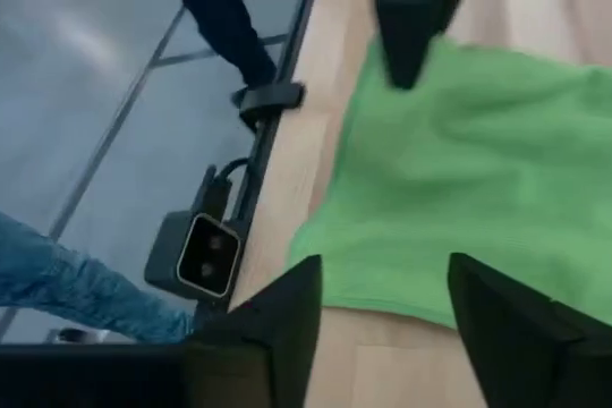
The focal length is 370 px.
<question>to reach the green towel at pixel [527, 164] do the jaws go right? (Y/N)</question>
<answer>Y</answer>
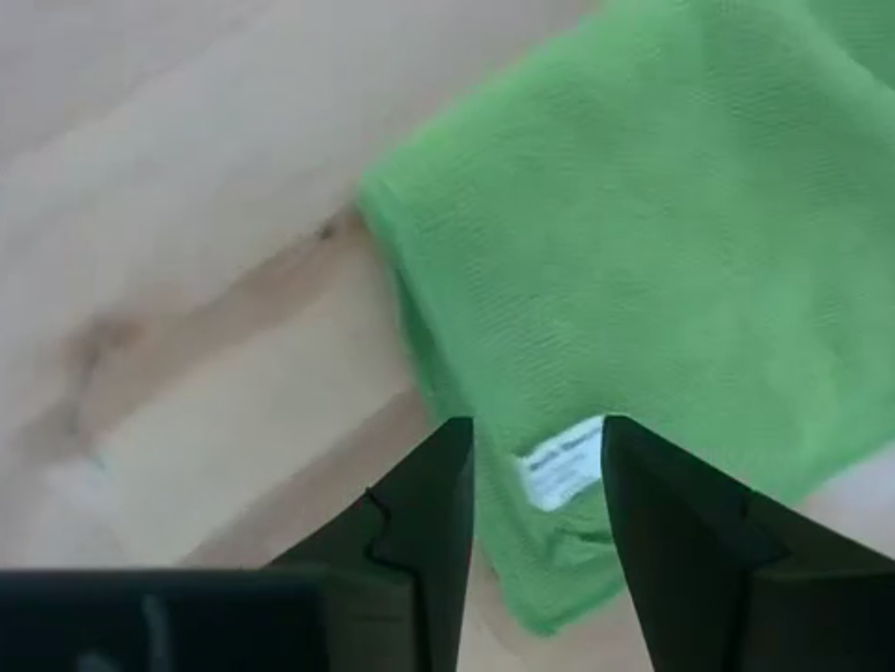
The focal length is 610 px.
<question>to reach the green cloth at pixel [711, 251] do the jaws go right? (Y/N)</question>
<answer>Y</answer>
